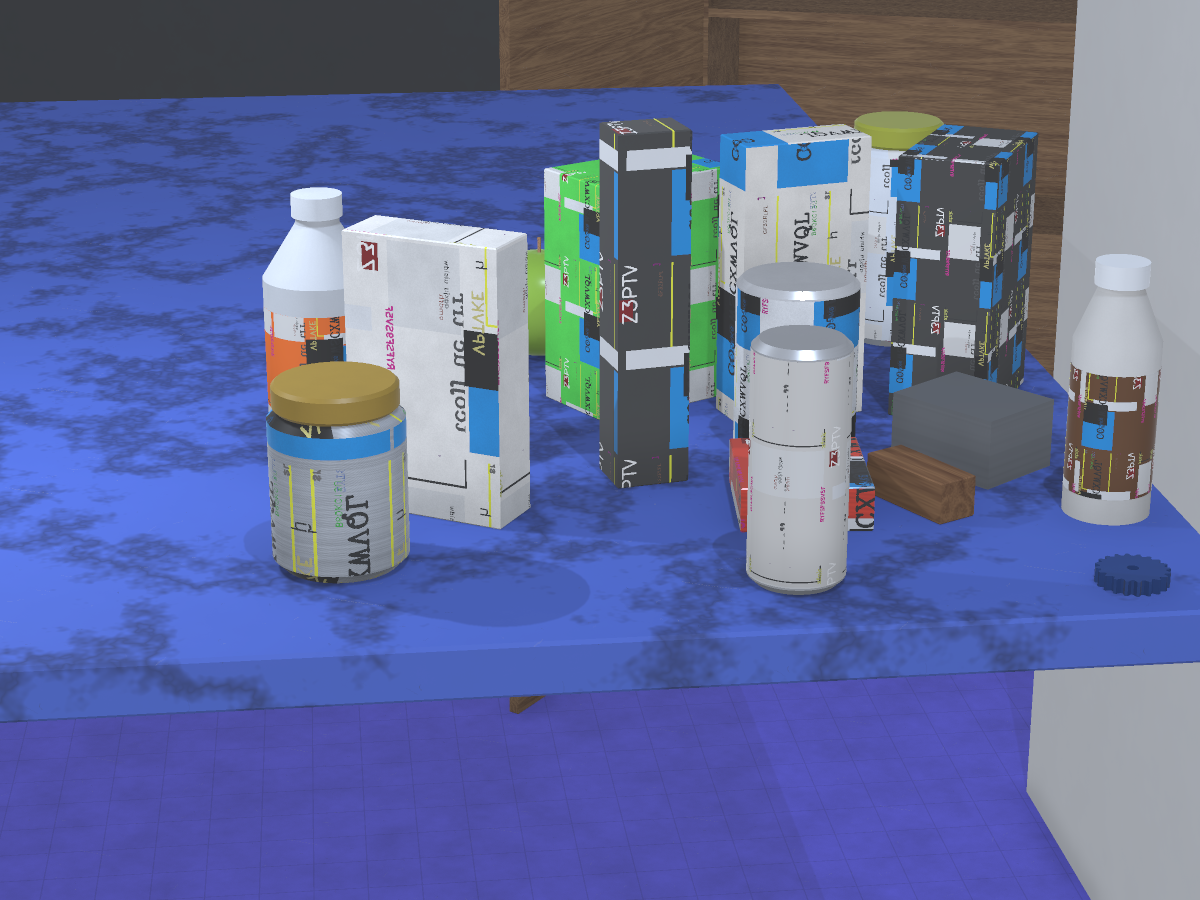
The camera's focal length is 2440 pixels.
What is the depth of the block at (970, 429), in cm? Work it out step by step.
Actual size ~ 9.7 cm
Endpoints: (893, 407), (1050, 453)
Size in pixels = sqrt((1050 - 893)**2 + (453 - 407)**2) = 164 px
Distance from the camera = focal length * actual size / size in pixels = 2440 * 9.7 / 164 = 144.3 cm
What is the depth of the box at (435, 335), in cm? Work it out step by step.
Actual size ~ 16.7 cm
Endpoints: (434, 222), (437, 517)
Size in pixels = sqrt((437 - 434)**2 + (517 - 222)**2) = 295 px
Distance from the camera = focal length * actual size / size in pixels = 2440 * 16.7 / 295 = 138.1 cm
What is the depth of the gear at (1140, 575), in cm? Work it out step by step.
Actual size ~ 3.9 cm
Endpoints: (1094, 575), (1170, 575)
Size in pixels = 1170 - 1094 = 76 px
Distance from the camera = focal length * actual size / size in pixels = 2440 * 3.9 / 76 = 125.2 cm
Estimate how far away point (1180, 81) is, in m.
2.278
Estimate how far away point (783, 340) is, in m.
1.249
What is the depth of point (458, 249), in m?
1.320
